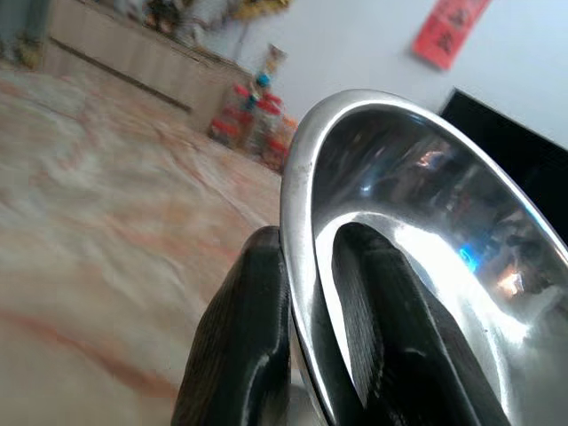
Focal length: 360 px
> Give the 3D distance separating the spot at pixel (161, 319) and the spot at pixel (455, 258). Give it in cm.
About 25.3cm.
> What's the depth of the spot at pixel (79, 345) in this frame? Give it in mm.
It's about 262mm away.
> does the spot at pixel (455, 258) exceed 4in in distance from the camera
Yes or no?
Yes.
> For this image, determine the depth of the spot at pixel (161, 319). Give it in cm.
Approximately 32.6cm.
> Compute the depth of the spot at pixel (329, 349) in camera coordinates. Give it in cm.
Approximately 7.2cm.
